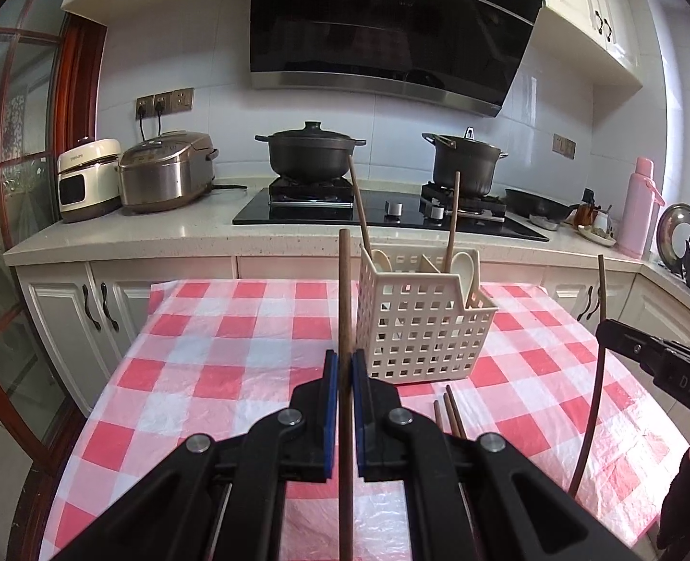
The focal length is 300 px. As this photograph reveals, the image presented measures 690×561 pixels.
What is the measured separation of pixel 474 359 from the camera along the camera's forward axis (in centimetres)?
32.5

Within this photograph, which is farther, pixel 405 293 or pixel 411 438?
pixel 405 293

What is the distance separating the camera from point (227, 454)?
6.8 cm

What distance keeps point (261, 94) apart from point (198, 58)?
0.313 meters

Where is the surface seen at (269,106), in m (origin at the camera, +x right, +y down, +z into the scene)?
(-0.269, -0.619, 0.900)

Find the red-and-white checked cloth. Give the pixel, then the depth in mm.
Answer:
(232, 335), 397 mm

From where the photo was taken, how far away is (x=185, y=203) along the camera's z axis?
716mm

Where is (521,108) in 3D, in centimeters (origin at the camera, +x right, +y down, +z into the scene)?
(77.4, -76.0, 97.2)

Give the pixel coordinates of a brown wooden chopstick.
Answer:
(345,283)

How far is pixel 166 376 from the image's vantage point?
0.304 metres

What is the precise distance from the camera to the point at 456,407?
0.294 meters

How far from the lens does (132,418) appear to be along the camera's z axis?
0.237 metres

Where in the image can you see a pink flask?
[640,206]

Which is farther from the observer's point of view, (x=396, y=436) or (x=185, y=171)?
(x=185, y=171)

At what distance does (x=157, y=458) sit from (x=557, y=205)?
1.322 meters

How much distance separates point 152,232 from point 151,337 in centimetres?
26.2

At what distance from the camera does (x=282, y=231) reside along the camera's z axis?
52.7cm

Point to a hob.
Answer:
[327,206]

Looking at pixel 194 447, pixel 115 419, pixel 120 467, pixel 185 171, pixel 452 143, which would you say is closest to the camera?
pixel 194 447

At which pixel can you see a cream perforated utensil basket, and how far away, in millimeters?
(419, 335), 295 millimeters

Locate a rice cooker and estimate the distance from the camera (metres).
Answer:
(167,173), 0.623 metres

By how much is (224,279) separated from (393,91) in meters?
0.812

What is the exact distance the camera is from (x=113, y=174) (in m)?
0.661
